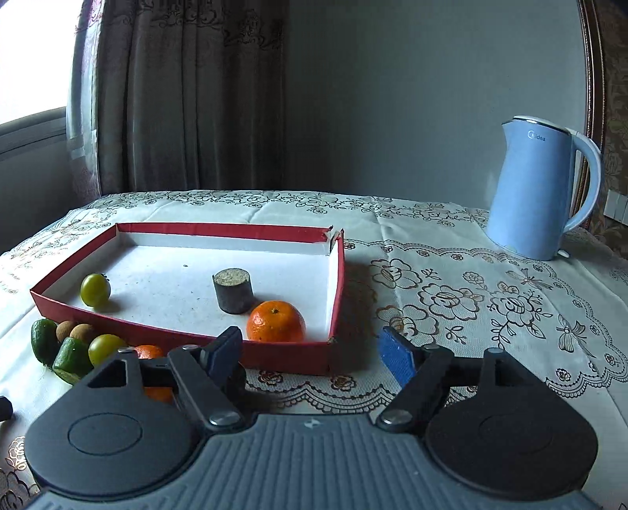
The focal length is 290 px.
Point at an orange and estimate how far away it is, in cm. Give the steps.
Location: (275, 321)
Endpoints: (247, 321), (303, 321)
Apparent size = 303 − 247 = 56 px
Actual size ≈ 4.1 cm
Distance = focal length × actual size / apparent size = 290 × 4.1 / 56 = 21.2 cm
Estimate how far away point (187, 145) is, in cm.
84.3
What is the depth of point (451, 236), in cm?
43.5
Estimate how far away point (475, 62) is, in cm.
73.5
